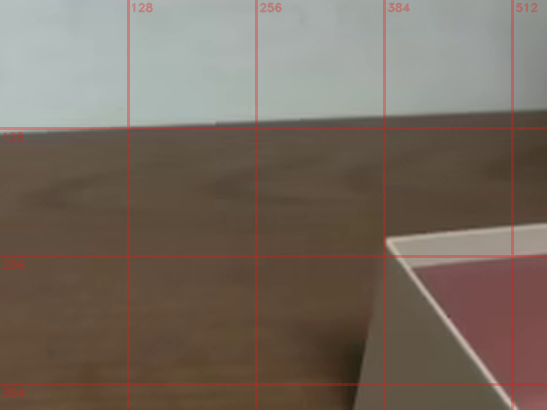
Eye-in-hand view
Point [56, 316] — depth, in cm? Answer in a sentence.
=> Looking through the camera, point [56, 316] is about 41.5 cm away.
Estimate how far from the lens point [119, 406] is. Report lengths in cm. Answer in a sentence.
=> The estimated depth of point [119, 406] from the camera is 36.1 cm.
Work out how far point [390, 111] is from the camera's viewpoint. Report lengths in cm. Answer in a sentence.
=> From where the picture was taken, point [390, 111] is about 68.7 cm away.
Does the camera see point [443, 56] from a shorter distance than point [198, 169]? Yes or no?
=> No
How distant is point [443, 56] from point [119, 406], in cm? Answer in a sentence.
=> Between point [119, 406] and point [443, 56], the distance is 42.2 cm.
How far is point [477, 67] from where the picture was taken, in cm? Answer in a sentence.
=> The camera sees point [477, 67] at a depth of 69.1 cm.
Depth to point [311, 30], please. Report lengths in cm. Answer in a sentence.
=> The depth of point [311, 30] is 63.3 cm.
